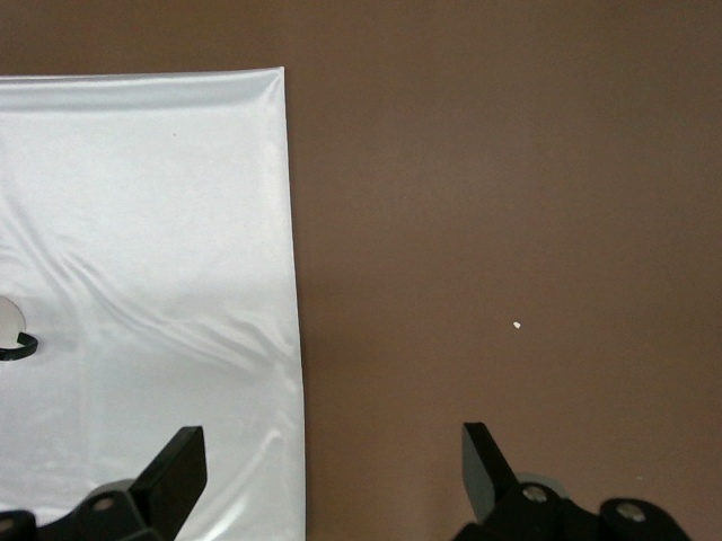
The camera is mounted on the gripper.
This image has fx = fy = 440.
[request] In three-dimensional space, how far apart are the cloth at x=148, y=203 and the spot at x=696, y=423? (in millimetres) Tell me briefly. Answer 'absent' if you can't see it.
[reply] roughly 824 millimeters
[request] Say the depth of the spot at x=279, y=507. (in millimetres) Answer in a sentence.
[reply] The depth is 623 millimeters.
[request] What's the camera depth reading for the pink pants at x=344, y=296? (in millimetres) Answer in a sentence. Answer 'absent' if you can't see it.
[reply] absent
